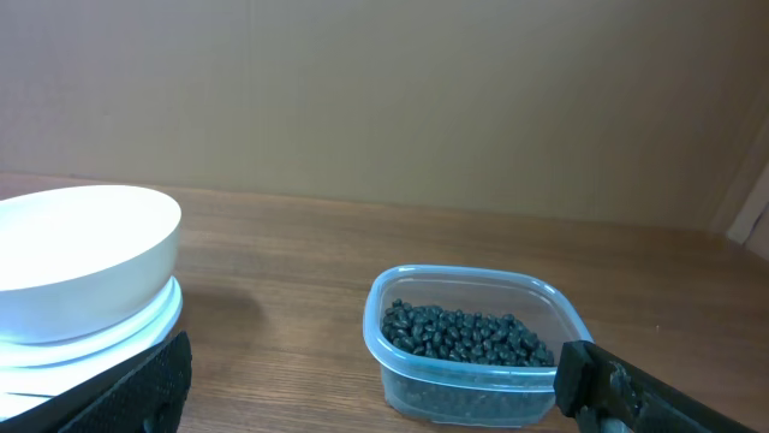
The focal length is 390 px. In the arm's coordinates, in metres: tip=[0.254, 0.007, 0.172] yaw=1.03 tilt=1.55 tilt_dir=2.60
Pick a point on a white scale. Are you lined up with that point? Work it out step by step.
White scale: pixel (43, 368)
Going straight down, the gripper lands: below the picture
Error right in the picture ≈ -0.229 m
Error up in the picture ≈ 0.127 m
Picture right, in the arm's axes = (cos(yaw), sin(yaw)) = (cos(1.03), sin(1.03)) = (0.515, 0.857)
Picture up, in the arm's axes = (-sin(yaw), cos(yaw)) = (-0.857, 0.515)
Move = error right × picture right + error up × picture up = -0.229 × (0.515, 0.857) + 0.127 × (-0.857, 0.515) = (-0.227, -0.131) m
Target = tip + move = (0.254, 0.007) + (-0.227, -0.131) = (0.027, -0.124) m
Length of the move = √((-0.227)² + (-0.131)²) = 0.262 m
Lined up (within 0.02 m)? 0.262 ≥ 0.02, so no
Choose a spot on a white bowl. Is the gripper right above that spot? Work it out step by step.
White bowl: pixel (89, 236)
Going straight down, the gripper lands: below the picture
Error right in the picture ≈ -0.270 m
Error up in the picture ≈ 0.247 m
Picture right, in the arm's axes = (cos(yaw), sin(yaw)) = (cos(1.03), sin(1.03)) = (0.515, 0.857)
Picture up, in the arm's axes = (-sin(yaw), cos(yaw)) = (-0.857, 0.515)
Move = error right × picture right + error up × picture up = -0.270 × (0.515, 0.857) + 0.247 × (-0.857, 0.515) = (-0.351, -0.104) m
Target = tip + move = (0.254, 0.007) + (-0.351, -0.104) = (-0.097, -0.097) m
Length of the move = √((-0.351)² + (-0.104)²) = 0.366 m
Lined up (within 0.02 m)? 0.366 ≥ 0.02, so no
